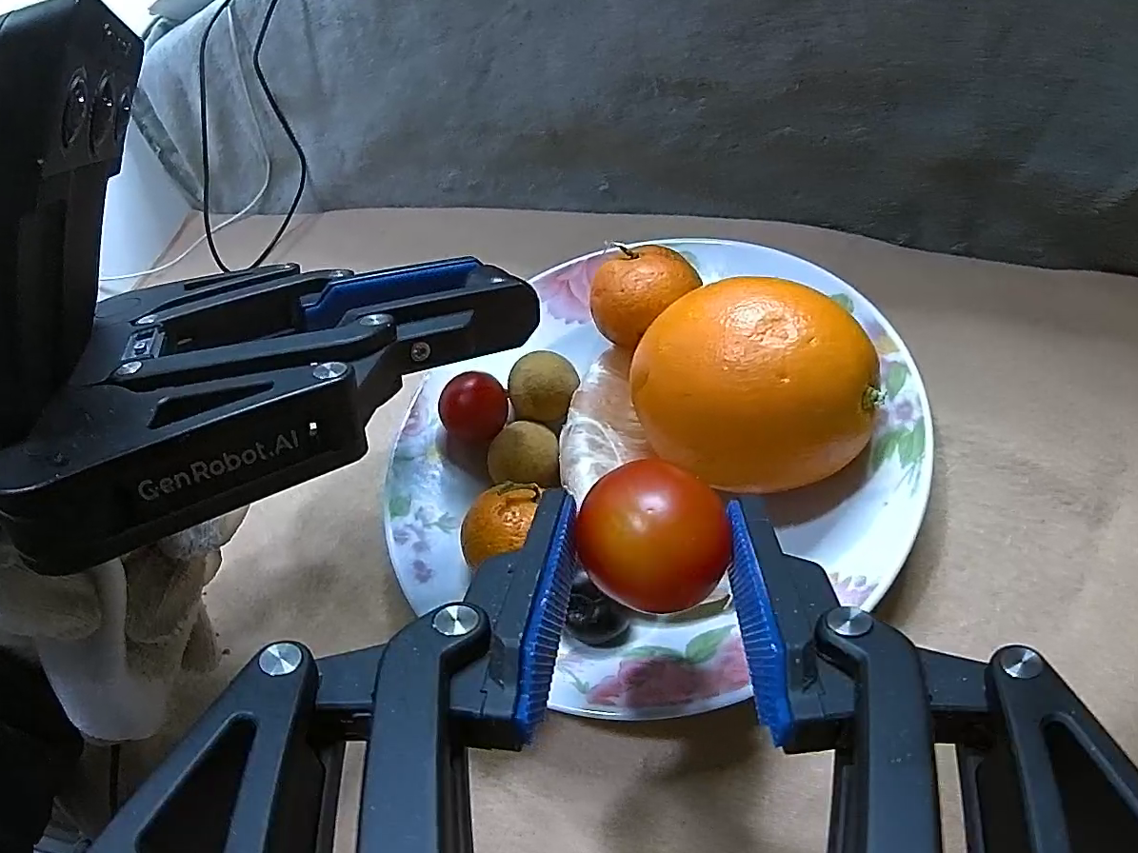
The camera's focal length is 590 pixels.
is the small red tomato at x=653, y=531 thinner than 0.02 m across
no
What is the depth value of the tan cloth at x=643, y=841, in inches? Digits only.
4.8
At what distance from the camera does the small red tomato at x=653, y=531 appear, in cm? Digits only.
10.5
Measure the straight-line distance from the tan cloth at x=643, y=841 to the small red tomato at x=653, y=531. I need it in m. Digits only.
0.102
